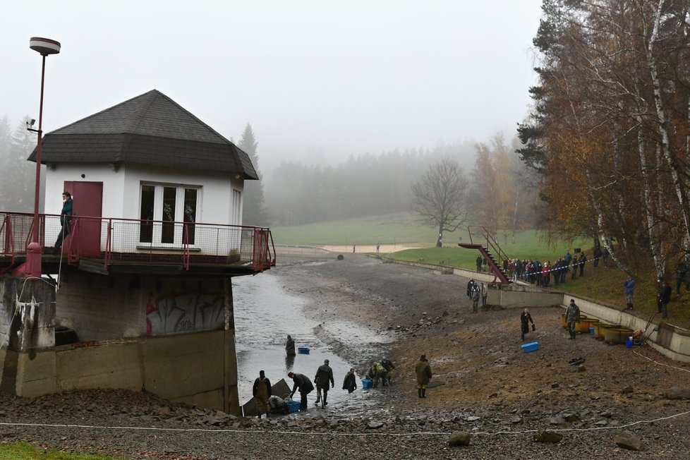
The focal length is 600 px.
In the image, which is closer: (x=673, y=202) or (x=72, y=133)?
(x=72, y=133)

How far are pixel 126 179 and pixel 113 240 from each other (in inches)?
72.8

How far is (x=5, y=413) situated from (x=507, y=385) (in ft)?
48.1

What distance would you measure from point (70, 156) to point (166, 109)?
384 cm

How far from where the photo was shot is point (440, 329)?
33500 millimetres

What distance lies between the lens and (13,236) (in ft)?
56.5

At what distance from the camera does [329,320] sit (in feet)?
140

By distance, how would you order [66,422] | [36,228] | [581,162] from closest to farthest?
[66,422], [36,228], [581,162]

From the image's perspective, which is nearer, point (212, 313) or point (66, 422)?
point (66, 422)

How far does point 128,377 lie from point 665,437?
13.9 metres

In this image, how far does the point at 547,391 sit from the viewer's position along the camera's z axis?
59.6ft

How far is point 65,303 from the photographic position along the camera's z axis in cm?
2066

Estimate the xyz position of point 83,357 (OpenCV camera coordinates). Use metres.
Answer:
(-7.06, 3.44, 16.28)

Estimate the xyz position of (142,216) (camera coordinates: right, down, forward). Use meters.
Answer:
(-6.14, -0.42, 18.25)

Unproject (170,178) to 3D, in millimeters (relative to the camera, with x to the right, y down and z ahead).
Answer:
(-5354, -1590, 18484)

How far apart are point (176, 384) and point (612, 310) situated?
18060mm

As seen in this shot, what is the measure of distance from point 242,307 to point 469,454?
120 feet

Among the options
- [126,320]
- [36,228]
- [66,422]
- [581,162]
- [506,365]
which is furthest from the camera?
[581,162]

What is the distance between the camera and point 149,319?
18.3 metres

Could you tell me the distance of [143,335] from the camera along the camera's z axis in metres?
18.2

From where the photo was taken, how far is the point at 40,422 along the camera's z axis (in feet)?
42.5

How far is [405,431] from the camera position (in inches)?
577

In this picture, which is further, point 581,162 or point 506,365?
point 581,162
